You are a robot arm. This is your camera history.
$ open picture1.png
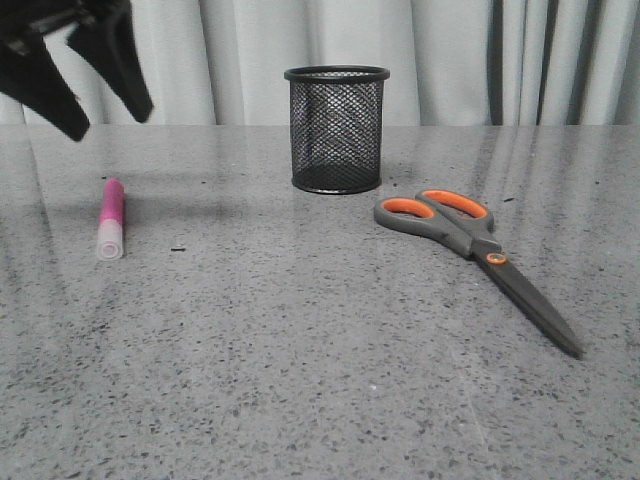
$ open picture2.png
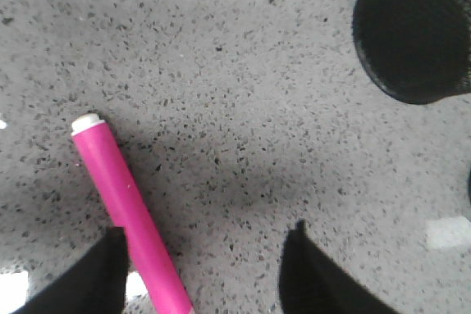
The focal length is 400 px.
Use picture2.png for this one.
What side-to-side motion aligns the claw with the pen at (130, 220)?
Looks like 33 mm left.
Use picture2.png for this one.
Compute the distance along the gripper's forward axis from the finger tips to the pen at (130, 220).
57 mm along the approach axis.
